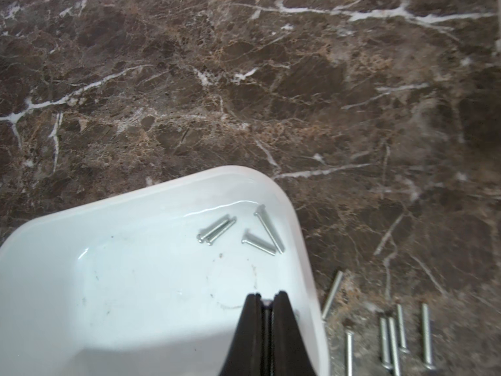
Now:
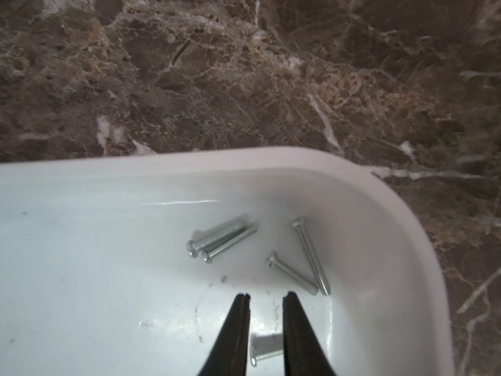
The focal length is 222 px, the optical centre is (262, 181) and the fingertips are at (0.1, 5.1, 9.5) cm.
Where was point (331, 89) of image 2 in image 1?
[267, 135]
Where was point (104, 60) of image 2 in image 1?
[147, 148]
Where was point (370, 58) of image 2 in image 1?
[286, 113]
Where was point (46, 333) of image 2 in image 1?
[127, 305]
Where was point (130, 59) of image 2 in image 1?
[160, 144]
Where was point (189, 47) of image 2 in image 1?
[189, 131]
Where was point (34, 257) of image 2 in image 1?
[117, 261]
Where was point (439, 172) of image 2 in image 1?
[341, 167]
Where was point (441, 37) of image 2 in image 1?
[326, 91]
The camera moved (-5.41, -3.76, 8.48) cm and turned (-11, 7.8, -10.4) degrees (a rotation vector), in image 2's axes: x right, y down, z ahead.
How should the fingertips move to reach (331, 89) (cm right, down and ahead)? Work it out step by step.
Same point in image 1: (267, 135)
Lens distortion: small
With the camera's turn undone = (267, 135) rotated by (11, -7.8, 10.4) degrees = (249, 87)
Shift in x = 249 - 331 = -82 px
Pixels from centre = 249 - 262 = -13 px
Depth = (focal length × move right - pixels from centre × move ahead) / shift = (222 × (-5.41) - (-13) × 8.48) / (-82) = (-1201.02 - (-110.24)) / (-82) = -1090.78 / (-82) = 13.3 cm
Right of the camera ≈ 4.2 cm
Down from the camera ≈ -5.1 cm
From the fingertips = (right, down, depth) - fingertips = (4.2, -5.1, 13.3) - (0.1, 5.1, 9.5) = (4.1, -10.2, 3.8) cm
If I closed now, would that point be between the fingertips? no
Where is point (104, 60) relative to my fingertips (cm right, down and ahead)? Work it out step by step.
Same point in image 1: (147, 148)
Lens distortion: small, but non-square pixels can throw off triangulation
Depth by eye ≈ 13.1 cm
Right of the camera ≈ -9.3 cm
Down from the camera ≈ -6.7 cm
From the fingertips = (right, down, depth) - fingertips = (-9.3, -6.7, 13.1) - (0.1, 5.1, 9.5) = (-9.4, -11.8, 3.6) cm
If I closed now, would that point be between the fingertips? no
